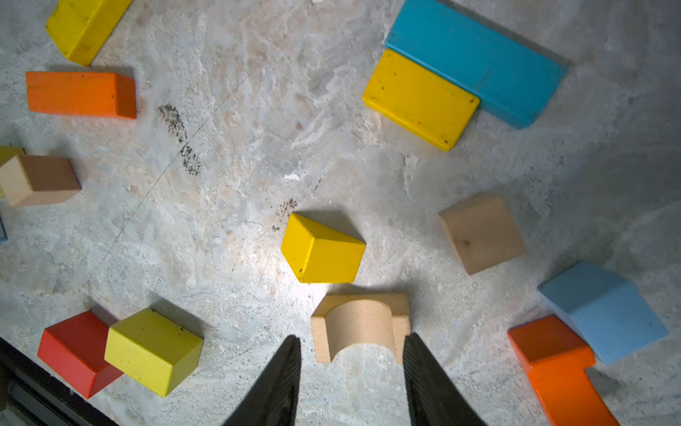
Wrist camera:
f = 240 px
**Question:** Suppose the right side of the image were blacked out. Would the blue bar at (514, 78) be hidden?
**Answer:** yes

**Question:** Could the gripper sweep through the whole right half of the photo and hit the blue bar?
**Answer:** yes

